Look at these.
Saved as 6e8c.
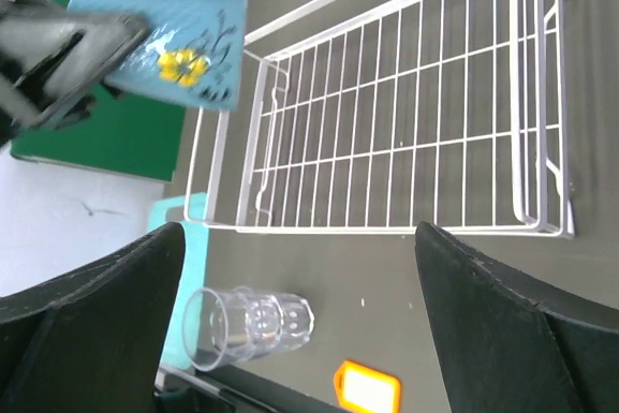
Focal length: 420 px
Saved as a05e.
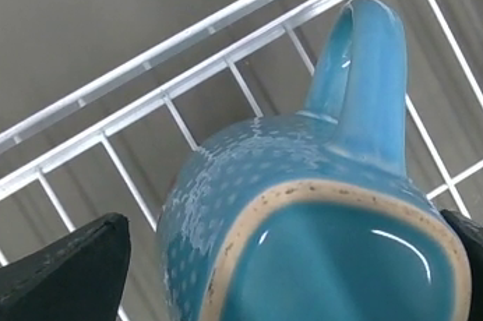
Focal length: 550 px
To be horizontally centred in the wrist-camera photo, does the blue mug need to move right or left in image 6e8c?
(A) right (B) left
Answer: A
